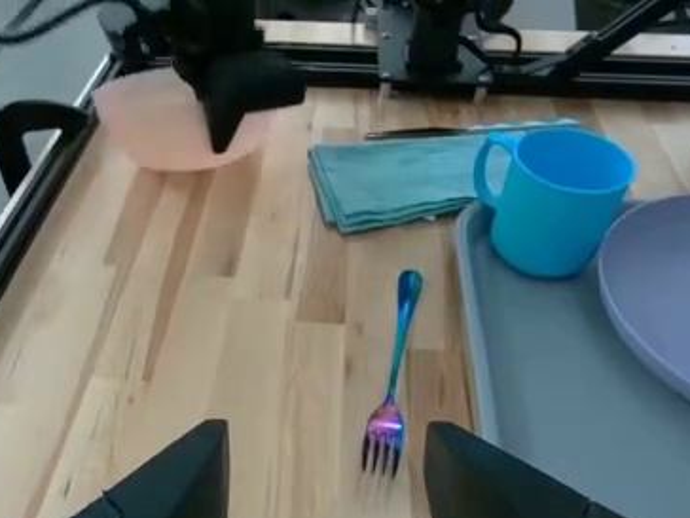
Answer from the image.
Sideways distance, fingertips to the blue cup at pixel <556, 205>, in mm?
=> 185 mm right
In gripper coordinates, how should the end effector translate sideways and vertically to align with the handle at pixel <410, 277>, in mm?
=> 93 mm right; 62 mm down
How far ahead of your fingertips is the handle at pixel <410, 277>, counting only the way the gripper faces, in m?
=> 0.392 m
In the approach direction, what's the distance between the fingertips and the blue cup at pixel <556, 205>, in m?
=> 0.348 m
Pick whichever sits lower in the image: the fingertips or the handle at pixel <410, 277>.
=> the fingertips
